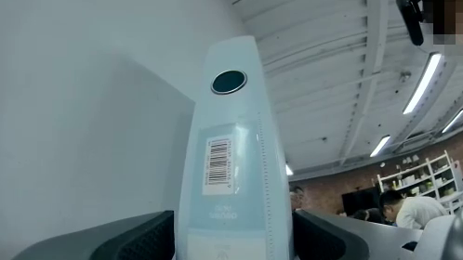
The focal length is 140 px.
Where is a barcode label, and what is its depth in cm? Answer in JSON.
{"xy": [218, 165], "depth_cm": 7.6}
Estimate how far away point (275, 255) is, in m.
0.06
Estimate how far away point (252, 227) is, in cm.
7.2
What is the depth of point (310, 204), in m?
4.30
